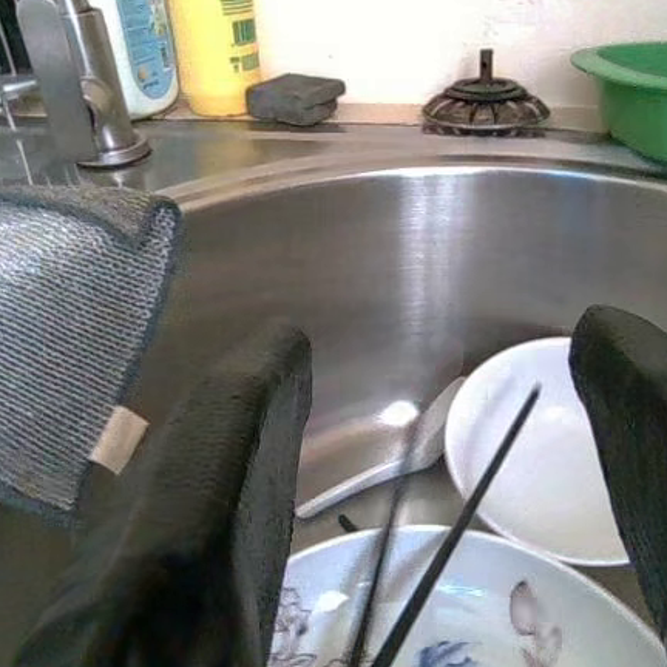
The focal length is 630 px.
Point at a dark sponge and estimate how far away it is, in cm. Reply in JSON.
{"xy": [294, 96], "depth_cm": 37.9}
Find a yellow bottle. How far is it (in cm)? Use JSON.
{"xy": [212, 16], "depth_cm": 35.9}
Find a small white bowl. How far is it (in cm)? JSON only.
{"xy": [536, 463], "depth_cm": 32.2}
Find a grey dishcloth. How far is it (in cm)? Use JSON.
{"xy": [27, 332], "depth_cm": 22.2}
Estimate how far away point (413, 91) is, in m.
0.415
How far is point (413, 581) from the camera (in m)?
0.280
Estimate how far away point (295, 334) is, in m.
0.097
